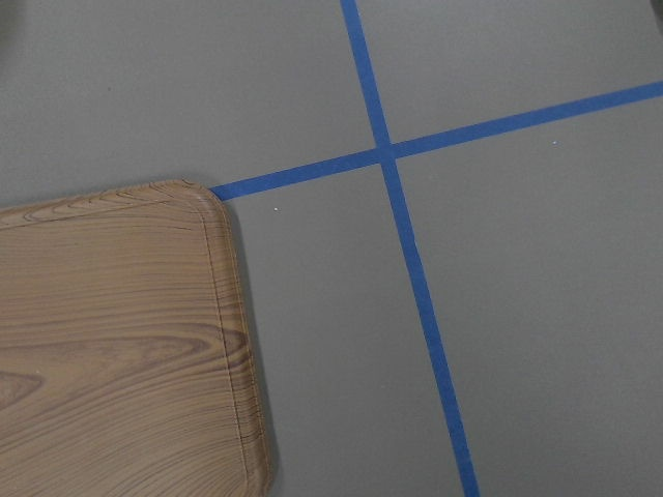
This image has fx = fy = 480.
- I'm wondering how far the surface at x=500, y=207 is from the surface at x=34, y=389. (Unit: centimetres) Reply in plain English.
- Somewhere around 30.6 centimetres.
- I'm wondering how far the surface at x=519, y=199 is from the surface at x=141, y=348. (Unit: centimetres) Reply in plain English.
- Somewhere around 25.6 centimetres.
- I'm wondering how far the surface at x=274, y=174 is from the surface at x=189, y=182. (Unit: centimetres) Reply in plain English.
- Somewhere around 5.3 centimetres.
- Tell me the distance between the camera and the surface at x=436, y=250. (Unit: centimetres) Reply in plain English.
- The camera is 31.3 centimetres from the surface at x=436, y=250.
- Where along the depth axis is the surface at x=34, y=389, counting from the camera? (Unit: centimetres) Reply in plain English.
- Depth: 27.9 centimetres.
